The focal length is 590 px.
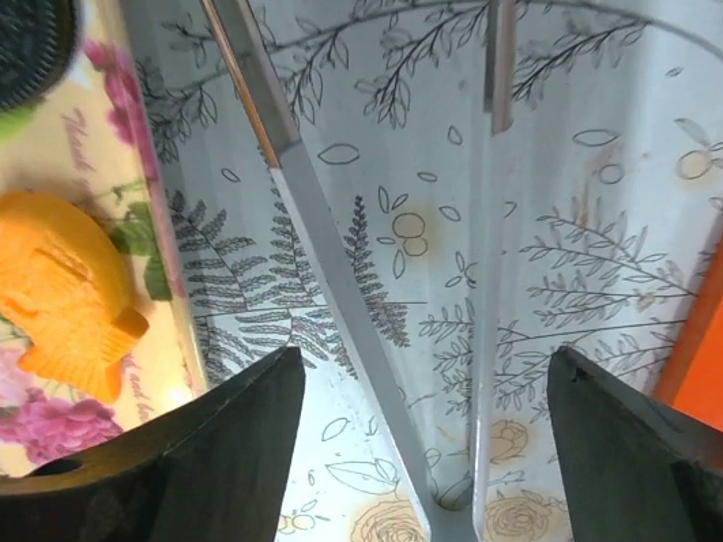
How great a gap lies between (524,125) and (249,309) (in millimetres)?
94

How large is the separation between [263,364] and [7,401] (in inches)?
4.29

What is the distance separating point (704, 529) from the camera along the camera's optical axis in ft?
0.196

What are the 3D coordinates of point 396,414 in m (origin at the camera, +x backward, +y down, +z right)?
(-0.190, 0.047, 0.012)

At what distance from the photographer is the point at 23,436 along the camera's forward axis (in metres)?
0.198

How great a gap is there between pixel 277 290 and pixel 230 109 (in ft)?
0.170

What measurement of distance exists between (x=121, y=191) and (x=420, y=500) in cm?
13.7

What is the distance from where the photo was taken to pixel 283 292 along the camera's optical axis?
17.4 centimetres

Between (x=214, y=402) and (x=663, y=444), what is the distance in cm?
7.4

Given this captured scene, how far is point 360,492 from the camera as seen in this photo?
8.18 inches

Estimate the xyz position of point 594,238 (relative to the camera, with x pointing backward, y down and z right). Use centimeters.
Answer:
(-16.0, -0.9, 6.6)

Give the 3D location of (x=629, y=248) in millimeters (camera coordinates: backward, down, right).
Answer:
(-161, -6, 77)

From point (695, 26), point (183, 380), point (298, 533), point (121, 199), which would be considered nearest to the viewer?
point (695, 26)

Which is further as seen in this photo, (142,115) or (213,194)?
(213,194)

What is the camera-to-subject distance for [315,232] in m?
0.164

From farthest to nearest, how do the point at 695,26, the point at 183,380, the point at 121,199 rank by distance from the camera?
the point at 183,380 > the point at 121,199 > the point at 695,26

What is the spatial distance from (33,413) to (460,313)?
13.7 cm

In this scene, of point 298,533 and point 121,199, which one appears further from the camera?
point 298,533

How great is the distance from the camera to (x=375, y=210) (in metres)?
0.162

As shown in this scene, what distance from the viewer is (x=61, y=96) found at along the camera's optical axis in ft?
0.488

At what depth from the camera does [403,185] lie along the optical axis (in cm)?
15.8

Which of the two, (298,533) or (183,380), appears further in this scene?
(298,533)

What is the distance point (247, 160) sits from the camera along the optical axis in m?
0.158
